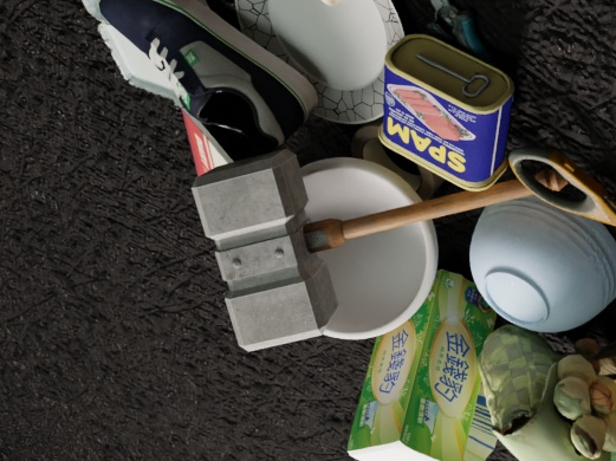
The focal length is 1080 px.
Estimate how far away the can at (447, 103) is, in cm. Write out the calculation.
Opposite edges: (447, 43), (447, 181)
Physical size ≈ 11.5 cm
Size in the image = 181 - 43 = 138 px
Depth = focal length × physical size / size in the image = 1080 × 11.5 / 138 = 90.0 cm
